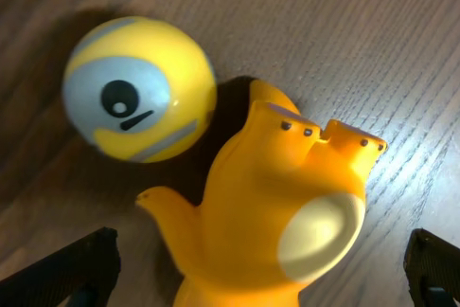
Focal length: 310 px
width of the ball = 5.5cm
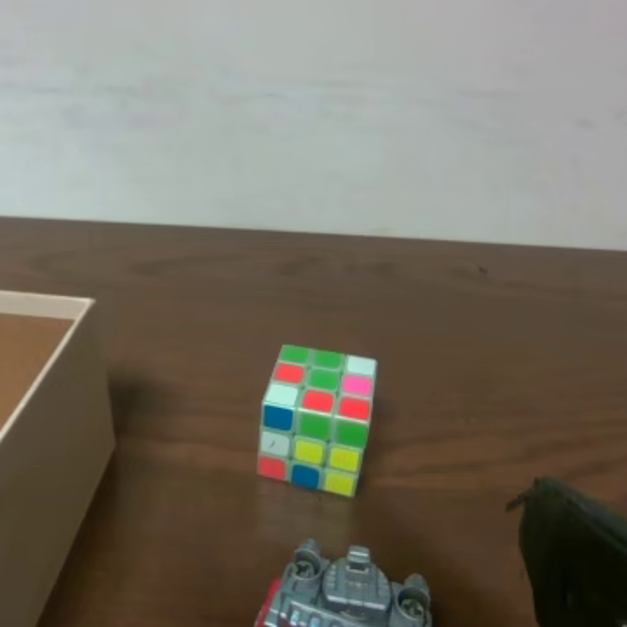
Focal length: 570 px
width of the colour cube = 5.5cm
